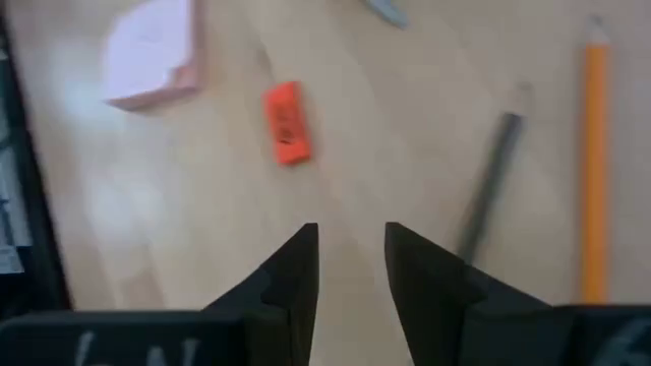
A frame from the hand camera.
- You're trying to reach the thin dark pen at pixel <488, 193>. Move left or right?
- right
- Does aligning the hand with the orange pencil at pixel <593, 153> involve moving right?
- yes
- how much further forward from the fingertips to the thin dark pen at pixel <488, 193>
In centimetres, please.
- 5.3 centimetres
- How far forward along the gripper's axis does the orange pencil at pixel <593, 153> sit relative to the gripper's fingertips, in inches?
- 1.8 inches
